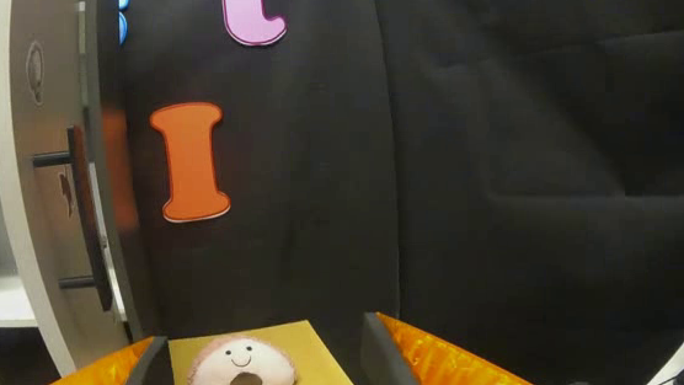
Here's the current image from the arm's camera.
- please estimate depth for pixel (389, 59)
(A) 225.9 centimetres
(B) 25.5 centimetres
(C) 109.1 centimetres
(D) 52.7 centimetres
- C
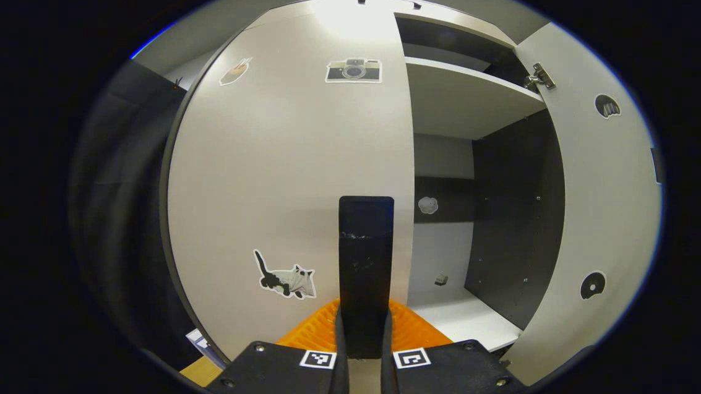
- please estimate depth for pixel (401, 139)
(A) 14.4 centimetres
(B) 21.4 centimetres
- A
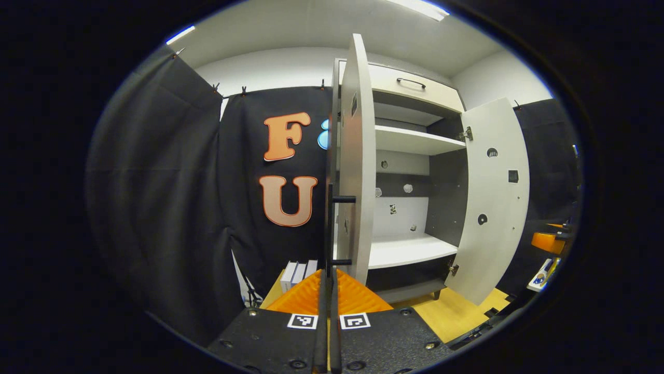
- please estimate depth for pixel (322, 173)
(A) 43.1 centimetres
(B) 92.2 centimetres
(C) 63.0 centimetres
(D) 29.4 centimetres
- B
